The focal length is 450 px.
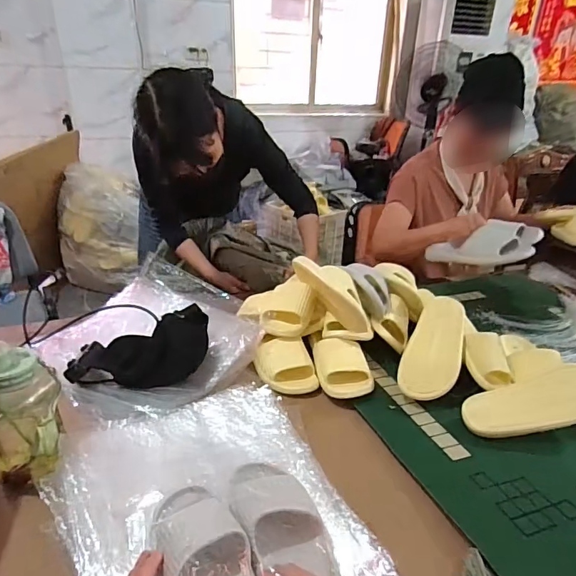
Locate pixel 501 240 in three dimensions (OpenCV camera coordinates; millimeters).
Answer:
(515, -109, 1118)

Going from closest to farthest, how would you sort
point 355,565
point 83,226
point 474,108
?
point 355,565 < point 474,108 < point 83,226

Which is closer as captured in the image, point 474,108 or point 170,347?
point 170,347

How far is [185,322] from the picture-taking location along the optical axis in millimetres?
840

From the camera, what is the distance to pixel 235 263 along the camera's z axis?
1.361 meters

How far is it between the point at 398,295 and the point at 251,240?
25.45 inches

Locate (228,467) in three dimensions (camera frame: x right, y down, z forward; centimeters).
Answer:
(-8.9, 26.8, 63.9)

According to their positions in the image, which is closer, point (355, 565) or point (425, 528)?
point (355, 565)

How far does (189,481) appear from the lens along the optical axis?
0.601m

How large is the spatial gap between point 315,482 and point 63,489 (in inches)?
13.50

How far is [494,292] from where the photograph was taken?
1.389m

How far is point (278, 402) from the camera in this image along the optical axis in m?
0.758

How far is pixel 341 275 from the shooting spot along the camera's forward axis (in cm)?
94.8

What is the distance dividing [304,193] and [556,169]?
136.7 centimetres

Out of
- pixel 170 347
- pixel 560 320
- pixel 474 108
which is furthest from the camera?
pixel 474 108

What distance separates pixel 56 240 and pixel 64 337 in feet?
6.233

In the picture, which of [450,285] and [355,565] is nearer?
[355,565]

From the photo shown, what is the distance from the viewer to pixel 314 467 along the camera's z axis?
0.638 metres

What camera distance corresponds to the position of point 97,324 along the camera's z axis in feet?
3.290

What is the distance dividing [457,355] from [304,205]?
2.369 ft

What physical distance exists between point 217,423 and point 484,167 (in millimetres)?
1207

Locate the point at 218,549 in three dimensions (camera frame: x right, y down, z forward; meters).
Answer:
(-0.077, 0.288, 0.458)

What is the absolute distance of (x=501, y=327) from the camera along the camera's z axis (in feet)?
3.915
